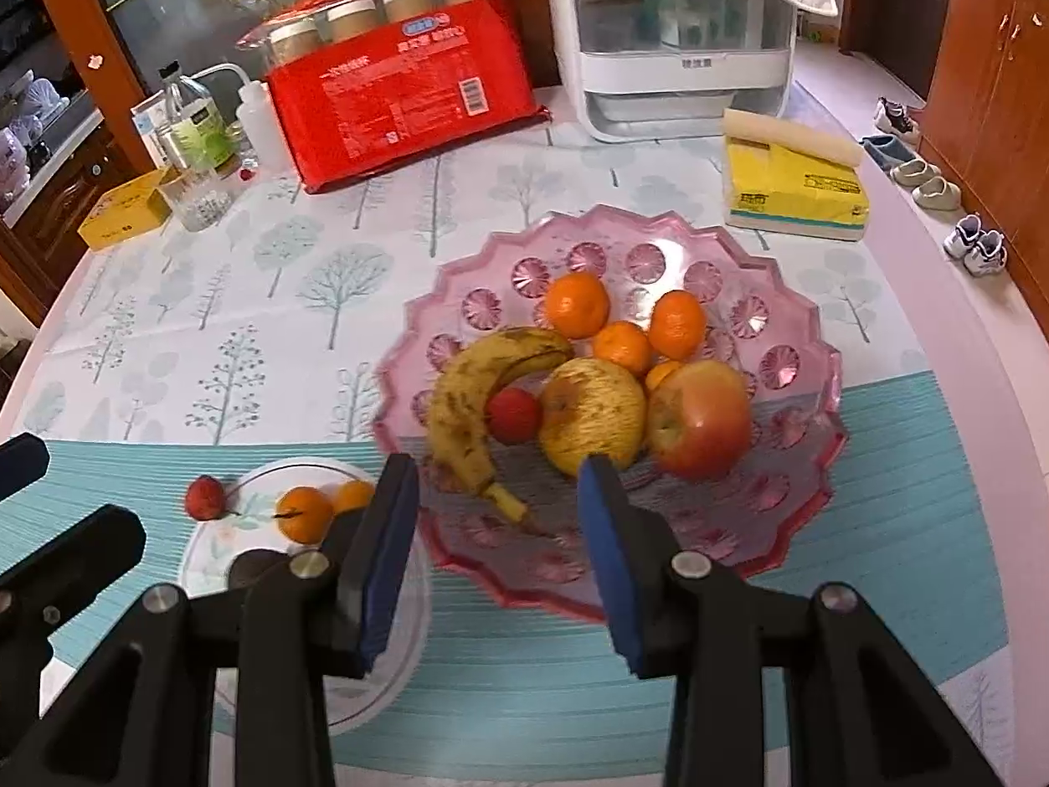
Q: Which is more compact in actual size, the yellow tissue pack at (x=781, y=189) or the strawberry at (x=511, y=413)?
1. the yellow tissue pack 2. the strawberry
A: 2. the strawberry
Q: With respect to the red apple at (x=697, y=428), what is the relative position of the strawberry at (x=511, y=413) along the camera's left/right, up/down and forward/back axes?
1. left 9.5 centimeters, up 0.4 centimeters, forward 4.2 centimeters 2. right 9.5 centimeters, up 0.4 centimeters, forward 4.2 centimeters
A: 1. left 9.5 centimeters, up 0.4 centimeters, forward 4.2 centimeters
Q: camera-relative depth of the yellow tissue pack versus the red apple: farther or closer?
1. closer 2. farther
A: 2. farther
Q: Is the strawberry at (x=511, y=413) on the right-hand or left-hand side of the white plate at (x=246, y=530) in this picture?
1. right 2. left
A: 1. right
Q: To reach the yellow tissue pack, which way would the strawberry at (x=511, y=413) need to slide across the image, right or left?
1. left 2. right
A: 2. right
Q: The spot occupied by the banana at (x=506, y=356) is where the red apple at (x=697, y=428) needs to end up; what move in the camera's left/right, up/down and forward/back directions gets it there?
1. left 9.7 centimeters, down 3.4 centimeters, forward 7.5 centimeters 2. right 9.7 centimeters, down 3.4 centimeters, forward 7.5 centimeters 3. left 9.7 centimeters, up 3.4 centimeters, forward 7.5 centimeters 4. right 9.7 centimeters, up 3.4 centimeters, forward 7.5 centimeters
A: 3. left 9.7 centimeters, up 3.4 centimeters, forward 7.5 centimeters
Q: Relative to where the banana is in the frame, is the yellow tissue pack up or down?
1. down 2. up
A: 2. up
